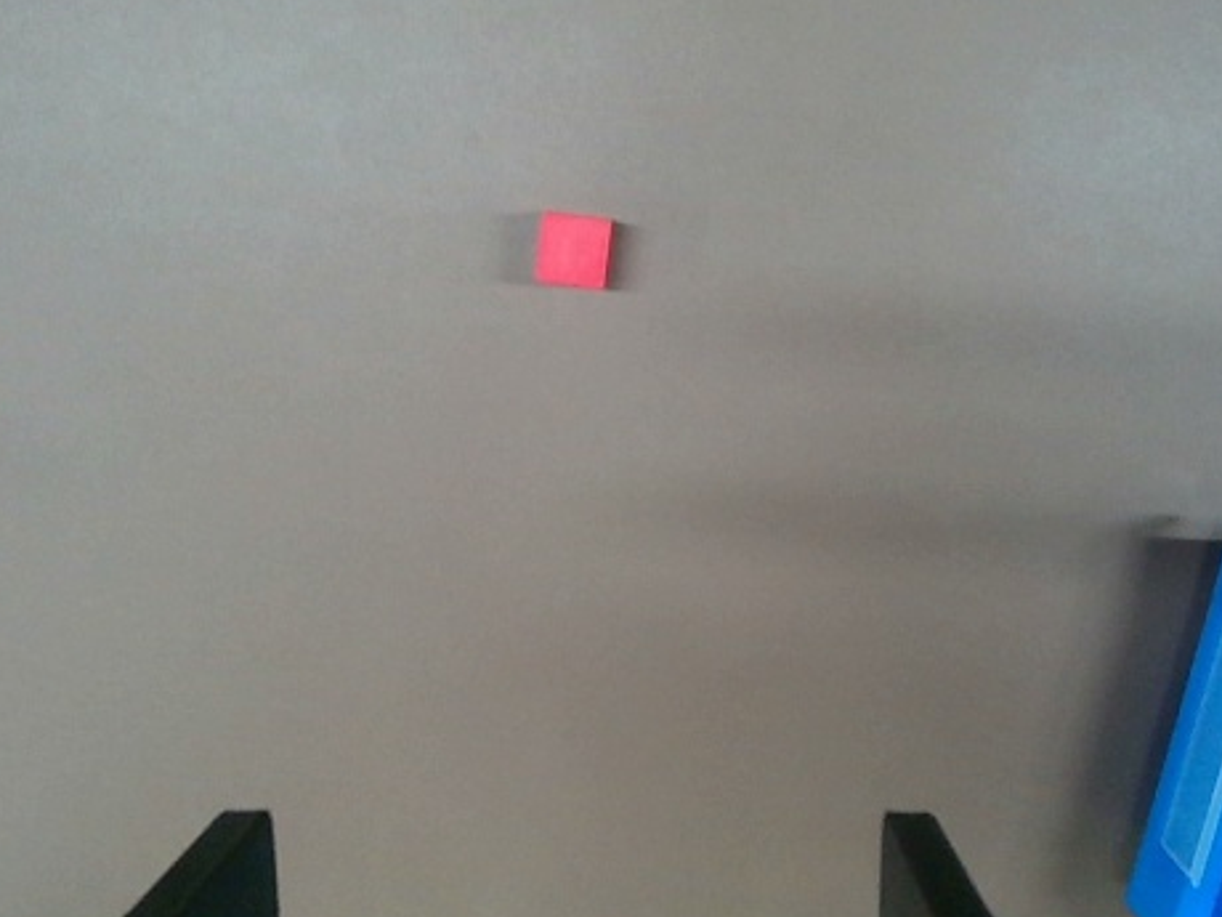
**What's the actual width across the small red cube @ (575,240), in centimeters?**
4 centimeters

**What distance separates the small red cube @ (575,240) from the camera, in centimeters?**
51 centimeters

